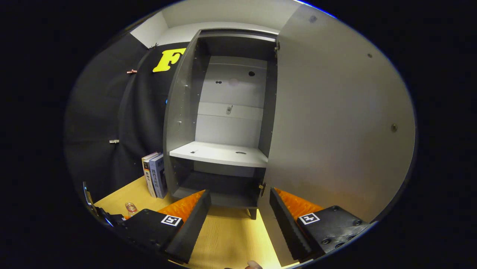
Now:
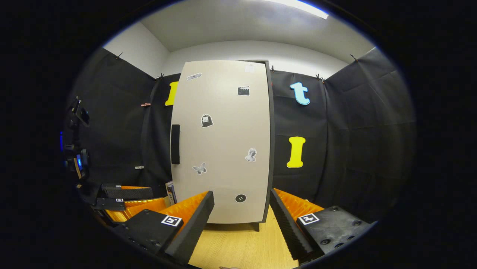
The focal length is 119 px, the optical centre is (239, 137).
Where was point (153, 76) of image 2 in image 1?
[147, 45]
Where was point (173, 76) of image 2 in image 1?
[168, 46]
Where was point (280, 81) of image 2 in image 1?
hidden
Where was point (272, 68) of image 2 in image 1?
hidden
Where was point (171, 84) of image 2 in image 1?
[164, 52]
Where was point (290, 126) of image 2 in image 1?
hidden
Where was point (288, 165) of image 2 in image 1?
hidden
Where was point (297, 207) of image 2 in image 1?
on the gripper
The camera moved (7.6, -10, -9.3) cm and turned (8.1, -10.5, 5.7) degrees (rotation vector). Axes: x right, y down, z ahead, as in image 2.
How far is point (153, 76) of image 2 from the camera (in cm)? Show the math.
Match in image 1: (147, 45)
Lens distortion: too large to triangulate
Estimated depth ~ 100.1 cm
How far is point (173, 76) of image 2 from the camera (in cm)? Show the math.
Match in image 1: (168, 46)
Lens distortion: too large to triangulate
Estimated depth ~ 102.9 cm
